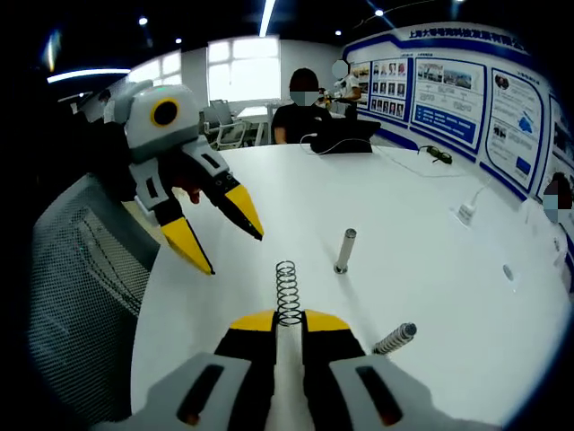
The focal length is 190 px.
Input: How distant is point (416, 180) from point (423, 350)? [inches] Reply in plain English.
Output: Looks like 18.2 inches.
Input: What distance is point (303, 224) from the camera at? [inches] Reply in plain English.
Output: 11.1 inches from the camera.
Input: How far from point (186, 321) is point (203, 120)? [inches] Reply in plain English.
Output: Approximately 176.3 inches.
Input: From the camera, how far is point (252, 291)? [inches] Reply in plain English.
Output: It's roughly 7.5 inches from the lens.
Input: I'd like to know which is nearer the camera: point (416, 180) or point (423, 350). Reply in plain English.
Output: Point (423, 350), it seems.
